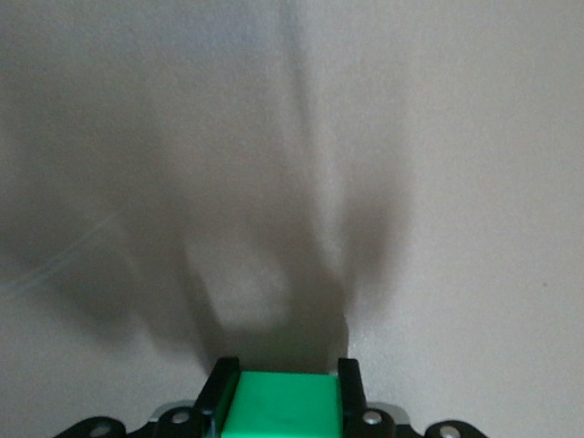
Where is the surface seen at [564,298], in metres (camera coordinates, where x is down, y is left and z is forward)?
(0.030, -0.103, 0.159)

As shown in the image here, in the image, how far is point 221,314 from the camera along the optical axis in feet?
0.511

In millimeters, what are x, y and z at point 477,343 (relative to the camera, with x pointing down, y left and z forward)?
(48, -71, 163)

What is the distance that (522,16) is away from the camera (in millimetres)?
134

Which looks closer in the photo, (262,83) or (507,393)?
(262,83)

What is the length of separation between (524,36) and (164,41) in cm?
11.1

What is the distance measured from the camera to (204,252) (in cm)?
15.0

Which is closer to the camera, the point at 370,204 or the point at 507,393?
the point at 370,204

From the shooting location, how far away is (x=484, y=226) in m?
0.151

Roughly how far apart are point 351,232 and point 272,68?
0.059 meters

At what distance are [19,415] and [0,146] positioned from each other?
0.098 metres

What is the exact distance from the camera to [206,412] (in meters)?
0.122

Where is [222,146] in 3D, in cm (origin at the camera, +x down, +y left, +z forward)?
(-2.3, 2.2, 14.2)

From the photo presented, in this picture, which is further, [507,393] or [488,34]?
[507,393]

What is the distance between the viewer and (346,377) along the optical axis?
142 millimetres

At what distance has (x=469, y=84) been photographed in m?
0.139

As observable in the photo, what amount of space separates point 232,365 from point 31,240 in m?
0.078

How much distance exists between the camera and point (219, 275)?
0.152 meters

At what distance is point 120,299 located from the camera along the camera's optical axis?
15.3cm

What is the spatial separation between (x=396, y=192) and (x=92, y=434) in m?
0.112

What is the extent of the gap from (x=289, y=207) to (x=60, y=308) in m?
0.086
